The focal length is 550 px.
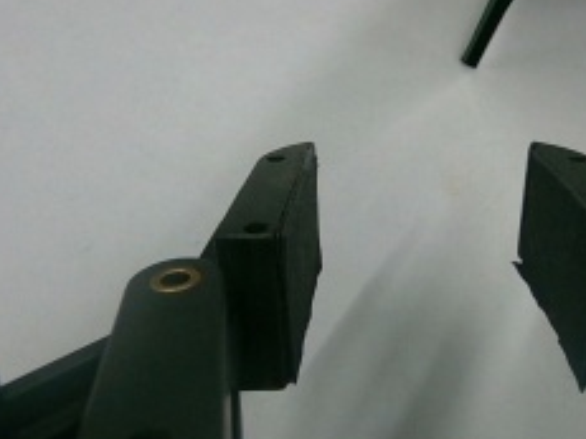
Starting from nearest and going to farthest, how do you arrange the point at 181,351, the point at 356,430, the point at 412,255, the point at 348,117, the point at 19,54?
the point at 181,351 → the point at 356,430 → the point at 412,255 → the point at 348,117 → the point at 19,54

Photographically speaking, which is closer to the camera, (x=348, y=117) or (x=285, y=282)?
(x=285, y=282)

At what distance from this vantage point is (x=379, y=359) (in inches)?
4.51

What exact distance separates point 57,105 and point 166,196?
1.82 inches

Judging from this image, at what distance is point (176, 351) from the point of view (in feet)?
0.215

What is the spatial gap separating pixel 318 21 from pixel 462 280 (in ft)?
0.327

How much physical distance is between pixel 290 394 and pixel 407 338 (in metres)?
0.027

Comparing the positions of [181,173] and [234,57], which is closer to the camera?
[181,173]

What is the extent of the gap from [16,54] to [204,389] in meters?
0.150

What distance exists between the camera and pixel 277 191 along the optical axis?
9.1 cm

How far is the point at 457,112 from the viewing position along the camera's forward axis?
0.499ft

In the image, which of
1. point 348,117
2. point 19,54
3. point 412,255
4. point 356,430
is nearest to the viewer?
point 356,430

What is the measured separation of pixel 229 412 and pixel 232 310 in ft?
0.069

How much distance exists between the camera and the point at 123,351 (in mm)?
67

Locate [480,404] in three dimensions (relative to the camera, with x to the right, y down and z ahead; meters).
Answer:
(0.038, 0.038, 0.107)

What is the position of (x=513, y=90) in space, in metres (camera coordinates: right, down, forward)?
(0.066, -0.039, 0.156)

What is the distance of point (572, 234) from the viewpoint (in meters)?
0.079

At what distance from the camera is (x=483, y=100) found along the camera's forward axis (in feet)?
0.505

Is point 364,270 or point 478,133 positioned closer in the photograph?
point 364,270

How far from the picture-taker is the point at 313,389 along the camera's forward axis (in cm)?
11.2

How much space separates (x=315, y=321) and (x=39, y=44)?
122mm

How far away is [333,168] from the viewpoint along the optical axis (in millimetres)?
144

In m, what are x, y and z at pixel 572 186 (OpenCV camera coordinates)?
(0.044, -0.005, 0.081)
